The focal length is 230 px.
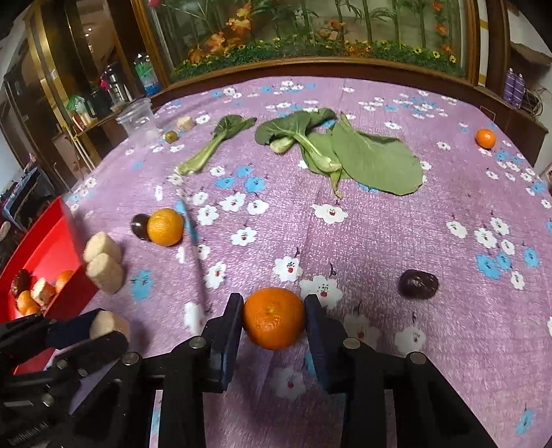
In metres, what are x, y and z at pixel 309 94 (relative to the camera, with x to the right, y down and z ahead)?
(0.067, -0.260, 0.396)

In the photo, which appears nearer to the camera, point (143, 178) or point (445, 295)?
point (445, 295)

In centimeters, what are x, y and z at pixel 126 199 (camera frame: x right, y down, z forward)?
(-19.8, -3.6, 25.3)

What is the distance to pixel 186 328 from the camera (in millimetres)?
131

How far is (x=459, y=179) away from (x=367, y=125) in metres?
0.149

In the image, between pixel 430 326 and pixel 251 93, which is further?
pixel 251 93

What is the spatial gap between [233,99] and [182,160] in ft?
0.855

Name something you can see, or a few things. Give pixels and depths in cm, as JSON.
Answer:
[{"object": "orange", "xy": [273, 316], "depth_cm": 10.0}]

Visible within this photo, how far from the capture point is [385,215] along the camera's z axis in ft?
0.555

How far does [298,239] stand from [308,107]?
11.13 inches

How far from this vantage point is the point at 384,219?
0.166 meters

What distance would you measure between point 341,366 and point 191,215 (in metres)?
0.182

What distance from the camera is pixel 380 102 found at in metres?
0.344

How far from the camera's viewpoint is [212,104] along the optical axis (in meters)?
0.449

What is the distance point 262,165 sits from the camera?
236mm

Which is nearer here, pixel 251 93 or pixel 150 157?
pixel 150 157

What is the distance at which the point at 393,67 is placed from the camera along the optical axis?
80.1 cm

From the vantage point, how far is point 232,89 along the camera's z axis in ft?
1.510
